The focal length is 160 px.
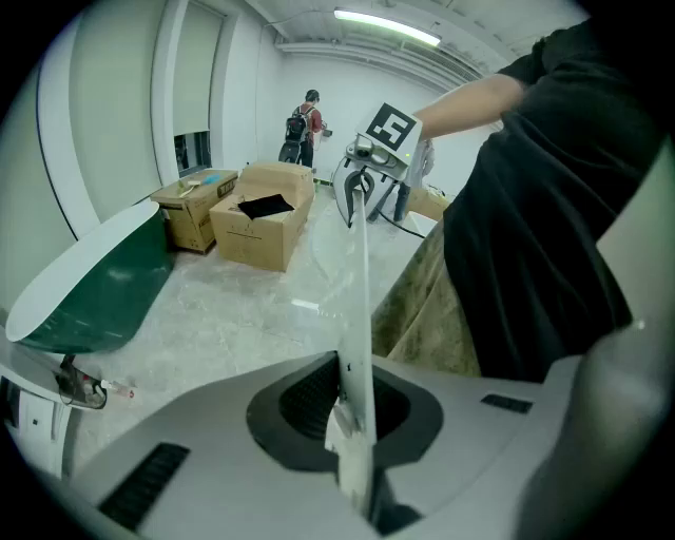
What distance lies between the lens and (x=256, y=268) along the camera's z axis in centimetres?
125.7

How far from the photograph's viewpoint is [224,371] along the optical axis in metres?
0.69

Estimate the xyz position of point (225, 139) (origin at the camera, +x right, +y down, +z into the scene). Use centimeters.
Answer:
(-156.8, -183.5, 157.0)

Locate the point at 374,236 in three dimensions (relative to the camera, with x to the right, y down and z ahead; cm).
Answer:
(50.0, -45.6, 207.4)

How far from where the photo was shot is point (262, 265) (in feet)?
4.07

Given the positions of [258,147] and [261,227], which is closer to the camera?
[261,227]

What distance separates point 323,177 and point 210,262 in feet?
8.69

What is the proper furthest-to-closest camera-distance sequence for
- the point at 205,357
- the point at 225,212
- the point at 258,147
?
1. the point at 258,147
2. the point at 225,212
3. the point at 205,357

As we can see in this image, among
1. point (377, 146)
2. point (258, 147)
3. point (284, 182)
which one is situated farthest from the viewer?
point (258, 147)

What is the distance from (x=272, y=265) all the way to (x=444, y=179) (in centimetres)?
366.9

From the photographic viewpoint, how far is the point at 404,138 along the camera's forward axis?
0.18 metres

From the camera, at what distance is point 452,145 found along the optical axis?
2229 mm

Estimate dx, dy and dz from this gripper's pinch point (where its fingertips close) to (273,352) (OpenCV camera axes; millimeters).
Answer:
(-386, 434, 739)

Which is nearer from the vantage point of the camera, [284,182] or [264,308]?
[264,308]

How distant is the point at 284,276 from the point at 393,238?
159.9cm

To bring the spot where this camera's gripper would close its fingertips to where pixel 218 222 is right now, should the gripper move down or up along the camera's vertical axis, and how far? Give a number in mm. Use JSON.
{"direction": "up", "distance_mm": 407}

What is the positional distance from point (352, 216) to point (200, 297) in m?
1.25

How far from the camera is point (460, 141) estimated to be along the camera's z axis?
7.047 feet

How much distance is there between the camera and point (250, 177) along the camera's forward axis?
116.4 cm

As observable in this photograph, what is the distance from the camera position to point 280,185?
1.21 metres

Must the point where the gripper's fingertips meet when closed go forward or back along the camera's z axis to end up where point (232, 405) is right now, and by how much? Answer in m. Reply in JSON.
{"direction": "back", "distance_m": 0.067}

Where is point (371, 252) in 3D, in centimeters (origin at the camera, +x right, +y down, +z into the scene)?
(39.3, -21.0, 179.9)

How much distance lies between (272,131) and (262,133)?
0.20 meters

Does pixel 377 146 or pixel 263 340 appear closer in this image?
pixel 377 146

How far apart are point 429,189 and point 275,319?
3.24m

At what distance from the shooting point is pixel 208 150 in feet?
5.20

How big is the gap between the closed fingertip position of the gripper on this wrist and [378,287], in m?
1.37
